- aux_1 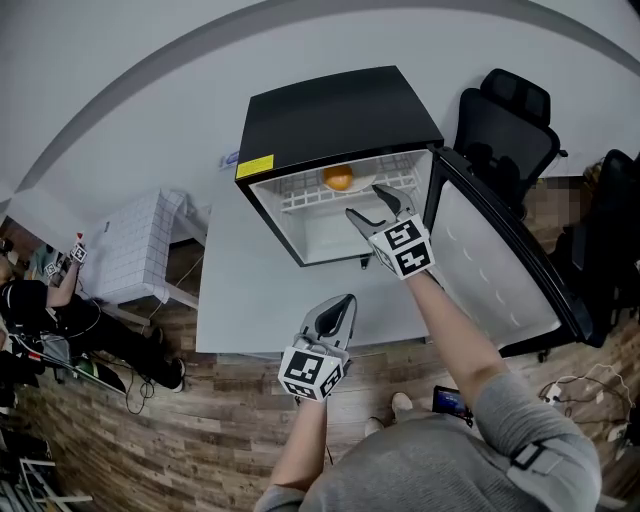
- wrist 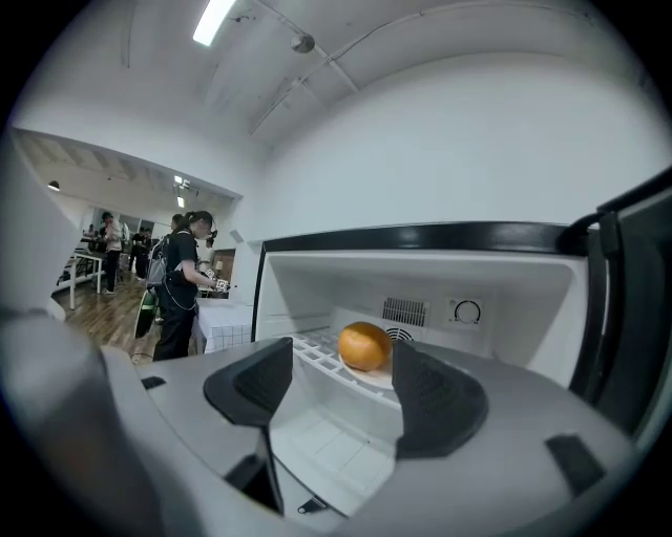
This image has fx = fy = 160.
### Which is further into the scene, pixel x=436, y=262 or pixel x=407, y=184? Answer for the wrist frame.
pixel x=407, y=184

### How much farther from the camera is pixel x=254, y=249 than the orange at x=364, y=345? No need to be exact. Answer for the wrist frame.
around 1821 mm

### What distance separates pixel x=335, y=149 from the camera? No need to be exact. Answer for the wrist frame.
around 1209 mm

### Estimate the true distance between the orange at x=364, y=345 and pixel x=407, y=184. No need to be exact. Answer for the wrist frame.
around 884 mm

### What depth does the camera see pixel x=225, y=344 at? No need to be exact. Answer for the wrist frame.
around 831 mm

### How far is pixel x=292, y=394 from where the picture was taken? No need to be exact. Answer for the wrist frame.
around 306 mm

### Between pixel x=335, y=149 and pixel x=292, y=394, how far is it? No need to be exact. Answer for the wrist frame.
around 1595 mm

